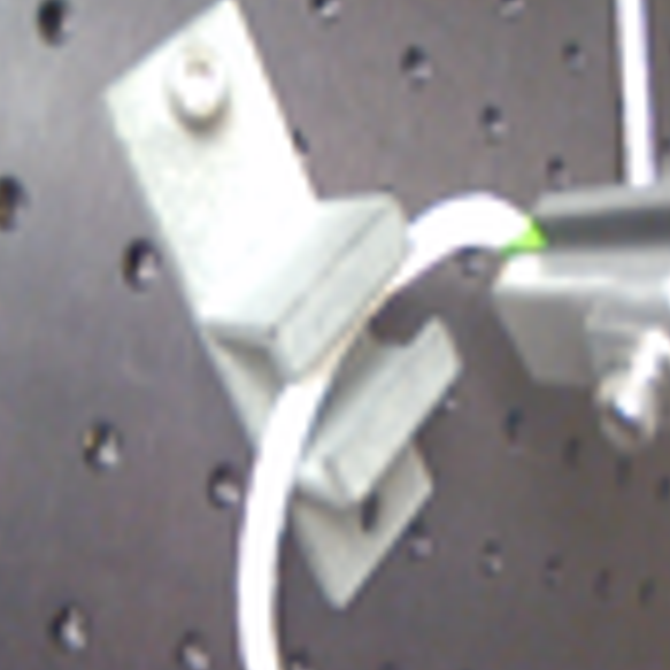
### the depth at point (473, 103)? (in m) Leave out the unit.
0.180

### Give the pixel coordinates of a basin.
not in frame

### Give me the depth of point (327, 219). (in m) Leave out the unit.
0.142

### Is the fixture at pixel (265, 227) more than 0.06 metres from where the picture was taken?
yes

